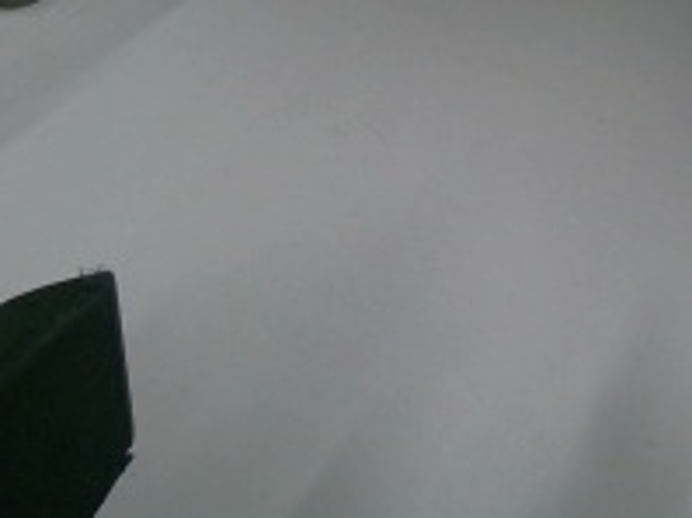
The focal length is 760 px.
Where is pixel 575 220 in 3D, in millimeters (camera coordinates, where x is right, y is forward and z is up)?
(54, 174, 9)

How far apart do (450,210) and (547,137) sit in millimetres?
37

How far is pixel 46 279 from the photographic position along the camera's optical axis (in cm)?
16.2

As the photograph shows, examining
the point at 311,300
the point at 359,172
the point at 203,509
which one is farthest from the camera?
the point at 359,172

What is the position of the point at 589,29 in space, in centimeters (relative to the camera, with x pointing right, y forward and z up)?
(7.3, 21.8, 6.9)

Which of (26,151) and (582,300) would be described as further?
(26,151)

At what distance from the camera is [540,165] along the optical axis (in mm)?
185

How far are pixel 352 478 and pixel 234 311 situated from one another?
0.043m

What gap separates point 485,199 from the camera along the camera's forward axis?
0.583 feet

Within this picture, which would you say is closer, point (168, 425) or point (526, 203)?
point (168, 425)

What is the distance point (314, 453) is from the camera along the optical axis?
0.460ft

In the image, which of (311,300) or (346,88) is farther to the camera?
(346,88)

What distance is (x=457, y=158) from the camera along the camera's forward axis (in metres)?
0.186

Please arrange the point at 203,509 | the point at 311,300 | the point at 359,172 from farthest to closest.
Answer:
the point at 359,172 > the point at 311,300 > the point at 203,509

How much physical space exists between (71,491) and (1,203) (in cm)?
11.1

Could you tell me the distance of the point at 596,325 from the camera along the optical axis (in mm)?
157

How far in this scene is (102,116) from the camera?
0.627 ft

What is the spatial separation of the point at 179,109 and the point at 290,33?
0.136 ft

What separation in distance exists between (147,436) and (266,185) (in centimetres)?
6.4

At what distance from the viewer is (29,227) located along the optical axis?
0.558 feet

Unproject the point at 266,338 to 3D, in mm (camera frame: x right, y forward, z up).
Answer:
(-16, 154, -16)

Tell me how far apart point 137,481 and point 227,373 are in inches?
0.99

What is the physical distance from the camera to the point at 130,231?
0.170 meters
